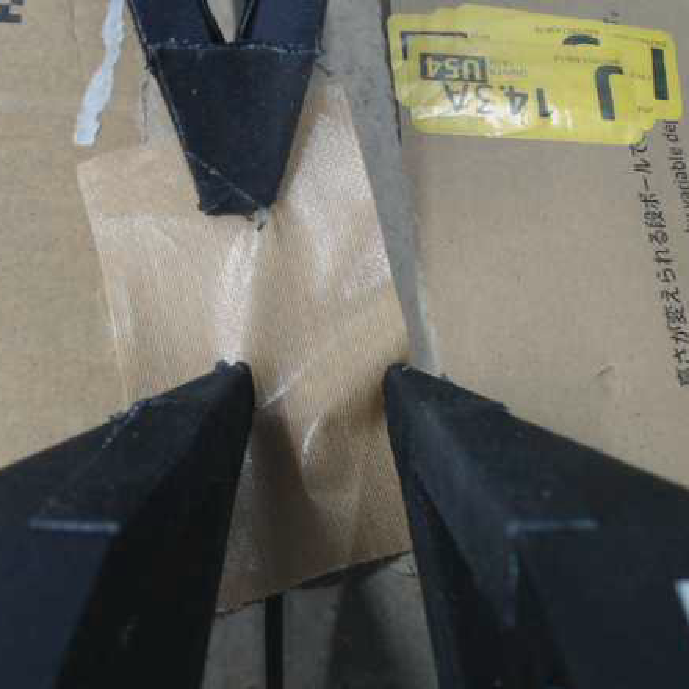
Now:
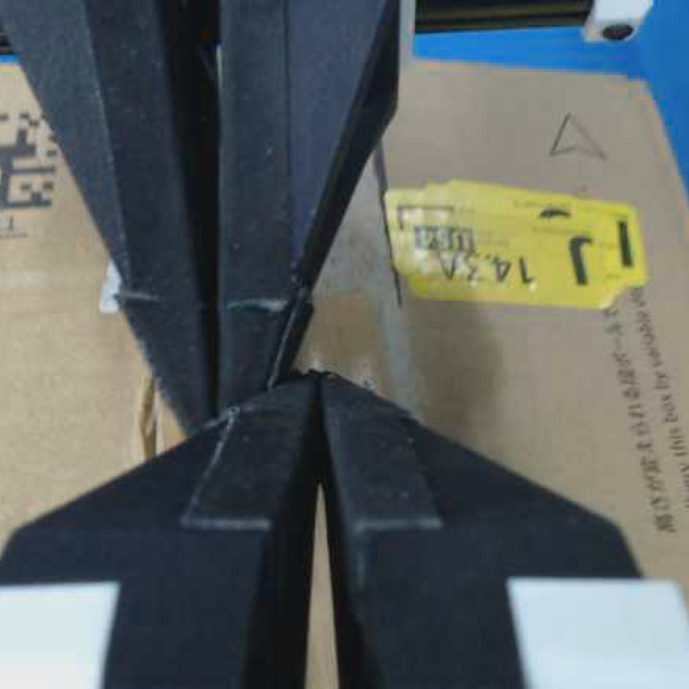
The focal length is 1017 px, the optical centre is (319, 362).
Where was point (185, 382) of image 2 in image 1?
moved
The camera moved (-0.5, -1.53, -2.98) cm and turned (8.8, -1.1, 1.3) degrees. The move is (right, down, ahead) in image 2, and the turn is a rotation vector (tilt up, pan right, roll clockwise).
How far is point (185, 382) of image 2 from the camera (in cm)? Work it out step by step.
In image 1: it moved, so can't triangulate
Depth ≈ 12.8 cm
